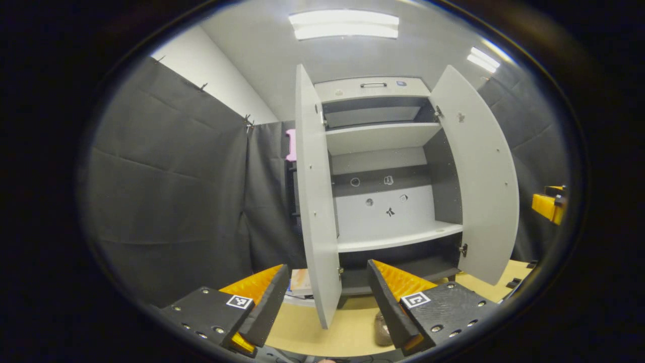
The surface at (449, 139) and the surface at (380, 161) are 38.5 cm apart.
The surface at (311, 236) and the surface at (231, 157) are 114.6 cm apart.
The surface at (442, 159) and the surface at (407, 83) are 41.9 cm apart.
The distance from the camera to the surface at (251, 227) comes out to 114.4 cm.
Looking at the surface at (380, 161) and the surface at (449, 139), what sits nearer the lens is the surface at (449, 139).
The surface at (442, 159) lies at roughly 55.6 cm from the camera.
Comparing how far the surface at (231, 157) and the surface at (407, 83) are from the camera, the nearer is the surface at (407, 83).
In this image, the depth of the surface at (311, 236) is roughly 29.8 cm.
